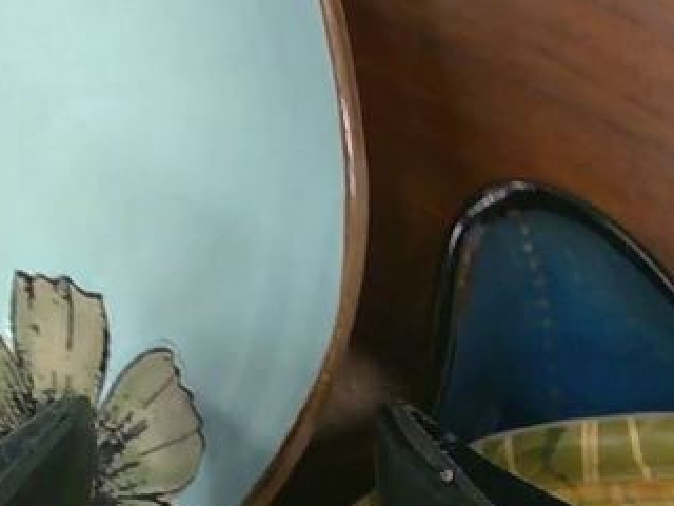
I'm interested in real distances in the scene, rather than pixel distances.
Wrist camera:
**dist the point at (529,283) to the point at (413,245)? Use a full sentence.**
distance from the point at (529,283) to the point at (413,245) is roughly 46 mm

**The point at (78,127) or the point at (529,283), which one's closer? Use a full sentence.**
In the depth comparison of the point at (529,283) and the point at (78,127), the closer one is the point at (529,283).

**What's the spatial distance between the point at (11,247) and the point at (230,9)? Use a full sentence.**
Going straight from the point at (11,247) to the point at (230,9) covers 79 mm.

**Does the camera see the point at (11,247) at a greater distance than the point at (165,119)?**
yes

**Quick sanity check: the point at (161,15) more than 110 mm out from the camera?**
yes

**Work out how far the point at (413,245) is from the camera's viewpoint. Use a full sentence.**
Relative to the camera, the point at (413,245) sits at a depth of 182 mm.

